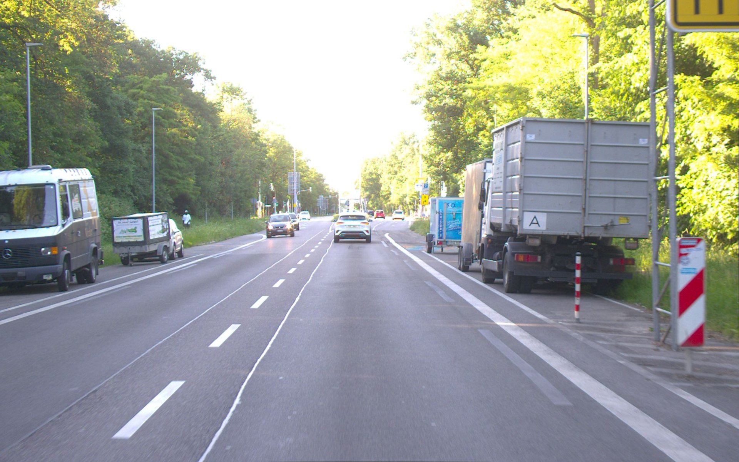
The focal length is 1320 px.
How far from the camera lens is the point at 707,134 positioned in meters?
37.8

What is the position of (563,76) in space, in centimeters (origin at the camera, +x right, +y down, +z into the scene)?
(1003, -758, 6736)

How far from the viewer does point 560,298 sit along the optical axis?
23466 mm

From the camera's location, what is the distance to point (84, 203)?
2903 cm

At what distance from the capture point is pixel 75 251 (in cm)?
2773

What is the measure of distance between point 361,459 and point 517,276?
693 inches

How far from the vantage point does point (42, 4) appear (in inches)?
2187

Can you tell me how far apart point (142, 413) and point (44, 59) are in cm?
4896

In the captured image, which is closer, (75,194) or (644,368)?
(644,368)

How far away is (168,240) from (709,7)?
30.4 m

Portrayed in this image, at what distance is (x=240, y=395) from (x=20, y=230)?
17.9 metres

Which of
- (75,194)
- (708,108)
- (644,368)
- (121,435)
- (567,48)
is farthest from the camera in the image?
(567,48)

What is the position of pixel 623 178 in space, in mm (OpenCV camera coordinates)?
(4512, -831, 23201)

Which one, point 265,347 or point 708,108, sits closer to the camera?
point 265,347

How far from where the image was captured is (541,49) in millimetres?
76203

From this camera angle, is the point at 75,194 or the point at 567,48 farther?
the point at 567,48

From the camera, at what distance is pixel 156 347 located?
14.9 metres

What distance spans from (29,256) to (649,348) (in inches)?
629

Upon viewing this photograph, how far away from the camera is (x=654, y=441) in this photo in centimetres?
883

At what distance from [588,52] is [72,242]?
164 ft

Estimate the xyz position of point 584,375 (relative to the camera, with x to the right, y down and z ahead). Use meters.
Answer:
(2.04, 1.40, 12.38)

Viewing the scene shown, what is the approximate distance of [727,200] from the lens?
118 feet

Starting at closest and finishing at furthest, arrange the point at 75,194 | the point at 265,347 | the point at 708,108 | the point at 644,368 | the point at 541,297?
the point at 644,368 → the point at 265,347 → the point at 541,297 → the point at 75,194 → the point at 708,108
